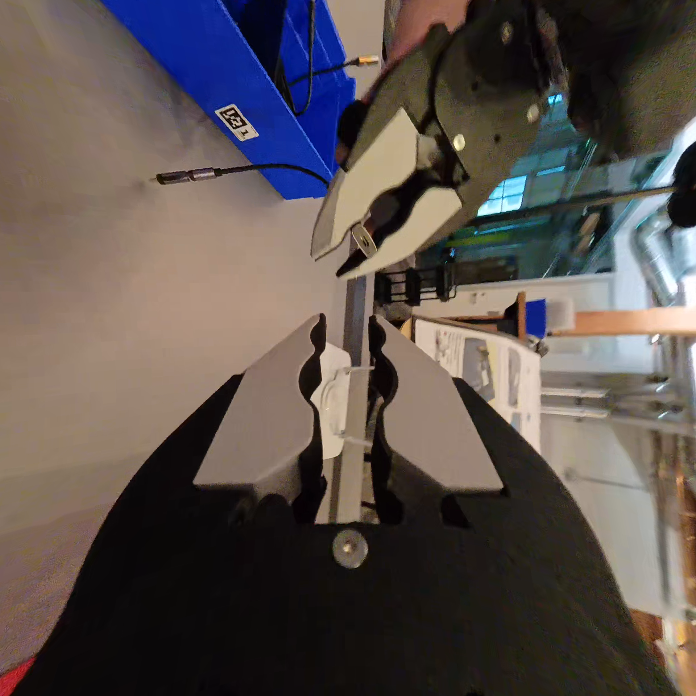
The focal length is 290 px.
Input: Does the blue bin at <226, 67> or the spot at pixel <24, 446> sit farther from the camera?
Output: the blue bin at <226, 67>
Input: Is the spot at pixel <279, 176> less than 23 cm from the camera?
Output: no
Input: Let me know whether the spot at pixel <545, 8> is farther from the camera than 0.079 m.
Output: yes
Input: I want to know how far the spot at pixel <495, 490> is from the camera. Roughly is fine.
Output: 6 cm
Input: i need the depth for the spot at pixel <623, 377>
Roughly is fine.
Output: 365 cm
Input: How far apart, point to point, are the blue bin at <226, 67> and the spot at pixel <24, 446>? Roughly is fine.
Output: 35 cm
